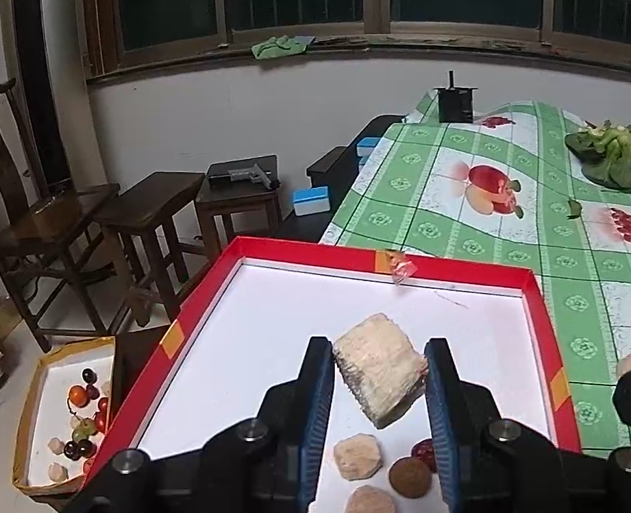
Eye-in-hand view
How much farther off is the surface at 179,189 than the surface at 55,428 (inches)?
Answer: Approx. 31.5 inches.
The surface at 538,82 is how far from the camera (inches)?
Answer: Approx. 47.9 inches.
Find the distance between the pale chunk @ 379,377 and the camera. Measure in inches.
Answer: Approx. 4.1 inches.
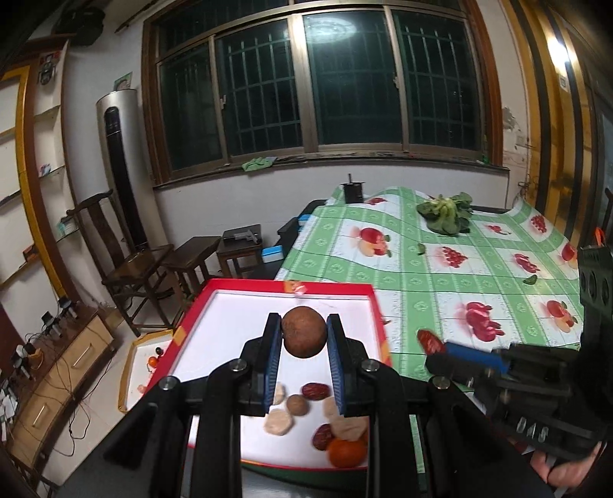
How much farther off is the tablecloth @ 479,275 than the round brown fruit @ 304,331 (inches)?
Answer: Approx. 10.2 inches.
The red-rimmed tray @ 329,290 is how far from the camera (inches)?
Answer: Approx. 13.9 inches.
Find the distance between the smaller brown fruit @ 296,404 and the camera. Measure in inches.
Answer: Approx. 7.8 inches.
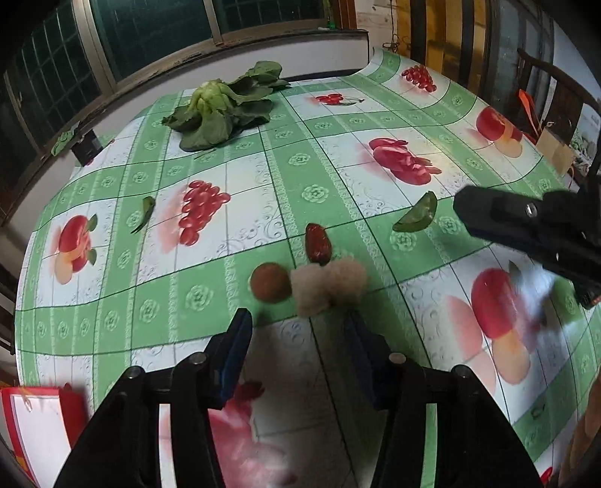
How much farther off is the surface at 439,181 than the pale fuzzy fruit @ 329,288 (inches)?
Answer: Approx. 2.2 inches.
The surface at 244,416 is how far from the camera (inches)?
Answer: Approx. 4.2 inches.
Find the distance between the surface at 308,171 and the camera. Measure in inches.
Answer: Approx. 8.4 inches.
